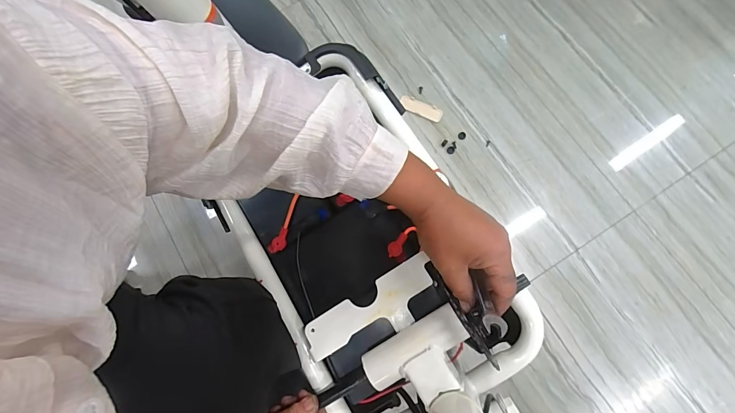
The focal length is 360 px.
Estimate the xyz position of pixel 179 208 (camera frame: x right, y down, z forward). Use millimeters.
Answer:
(-381, 4, 724)

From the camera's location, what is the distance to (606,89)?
0.77 m

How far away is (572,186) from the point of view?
0.72 metres

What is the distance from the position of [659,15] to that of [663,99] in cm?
22.5

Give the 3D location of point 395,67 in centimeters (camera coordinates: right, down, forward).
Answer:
(6.2, -30.6, 78.3)

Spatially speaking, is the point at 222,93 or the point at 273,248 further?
the point at 273,248

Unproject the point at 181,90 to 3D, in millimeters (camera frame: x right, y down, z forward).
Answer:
(-113, -71, 217)

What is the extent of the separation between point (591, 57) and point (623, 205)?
0.34 m

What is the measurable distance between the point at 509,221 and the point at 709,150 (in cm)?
45.7

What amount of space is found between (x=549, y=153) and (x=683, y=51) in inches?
16.39

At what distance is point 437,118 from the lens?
75.7 centimetres

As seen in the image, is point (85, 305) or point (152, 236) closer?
point (85, 305)

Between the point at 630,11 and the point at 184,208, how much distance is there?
109.8 cm

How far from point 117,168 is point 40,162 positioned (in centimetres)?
3.5

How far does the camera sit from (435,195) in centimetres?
30.9

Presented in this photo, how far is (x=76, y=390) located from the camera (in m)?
0.19

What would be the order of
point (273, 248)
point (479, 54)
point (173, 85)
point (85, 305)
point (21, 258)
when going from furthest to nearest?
point (479, 54) → point (273, 248) → point (173, 85) → point (85, 305) → point (21, 258)

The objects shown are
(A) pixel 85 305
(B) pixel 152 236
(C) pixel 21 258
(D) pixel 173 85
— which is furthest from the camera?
(B) pixel 152 236

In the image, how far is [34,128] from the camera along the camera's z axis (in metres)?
0.16

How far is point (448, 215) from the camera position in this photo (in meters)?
0.30

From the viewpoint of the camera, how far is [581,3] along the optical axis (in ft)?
2.79

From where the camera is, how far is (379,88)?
0.45m

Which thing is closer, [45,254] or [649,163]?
[45,254]
